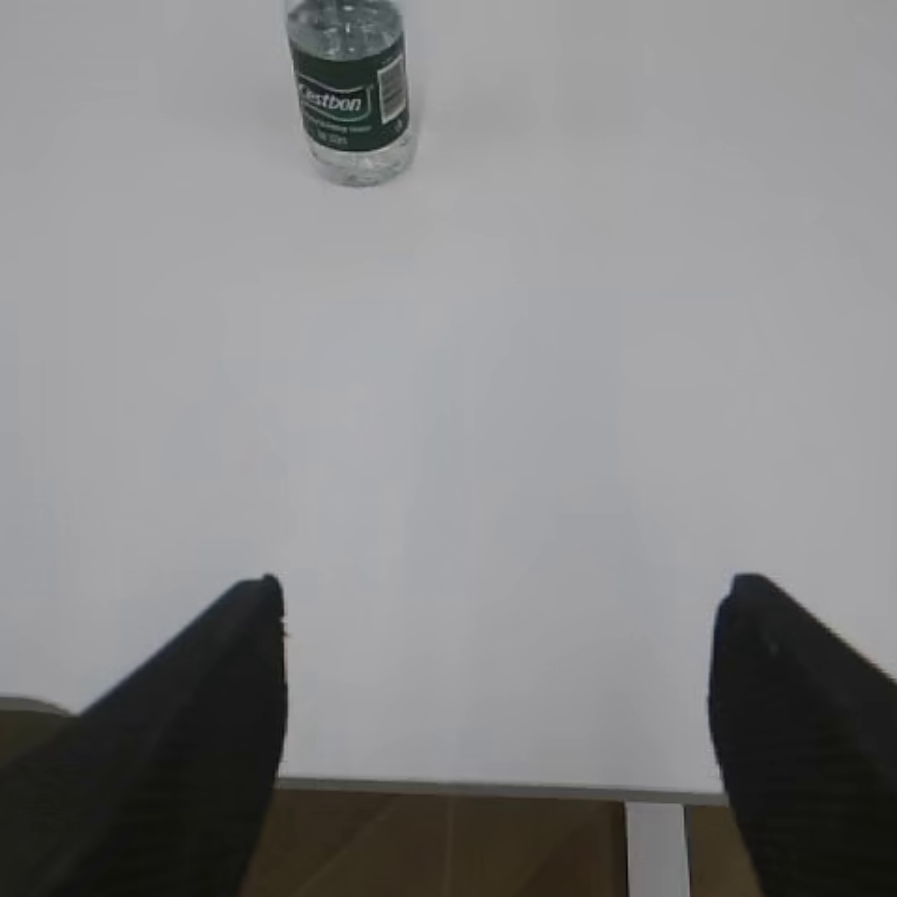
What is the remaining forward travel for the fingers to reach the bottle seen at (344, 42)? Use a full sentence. The approach depth from the fingertips to the bottle seen at (344, 42) is about 37.0 cm.
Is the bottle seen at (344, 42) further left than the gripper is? yes
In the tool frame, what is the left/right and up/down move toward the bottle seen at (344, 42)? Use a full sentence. The sideways and vertical offset from the gripper's axis to the bottle seen at (344, 42) is 6.2 cm left and 5.3 cm up.
